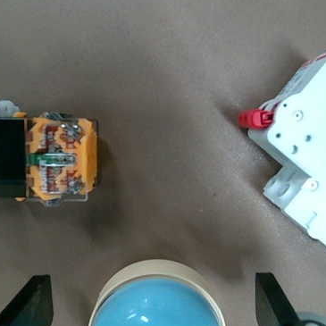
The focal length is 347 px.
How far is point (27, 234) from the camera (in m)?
0.163
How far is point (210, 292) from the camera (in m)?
0.159
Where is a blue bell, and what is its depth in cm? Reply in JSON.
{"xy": [157, 322], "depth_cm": 13.3}
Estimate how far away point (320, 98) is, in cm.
12.4
